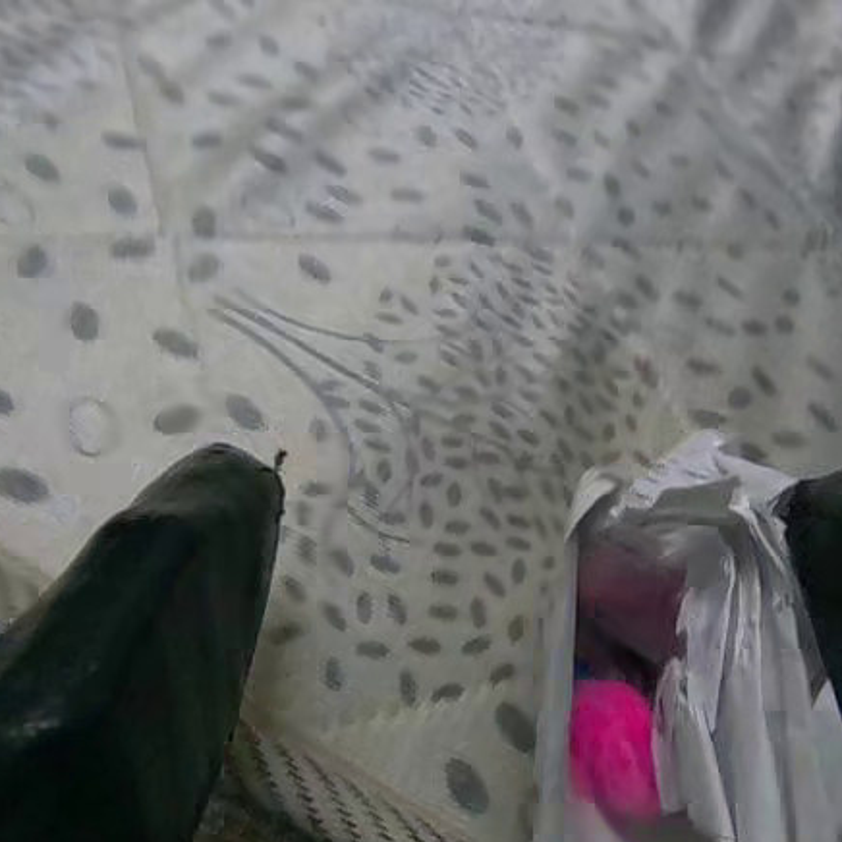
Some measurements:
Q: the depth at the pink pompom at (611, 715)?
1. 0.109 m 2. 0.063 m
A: 1
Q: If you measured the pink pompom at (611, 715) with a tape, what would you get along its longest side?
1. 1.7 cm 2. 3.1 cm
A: 1
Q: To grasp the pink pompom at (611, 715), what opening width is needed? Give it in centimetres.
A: 1.1 cm
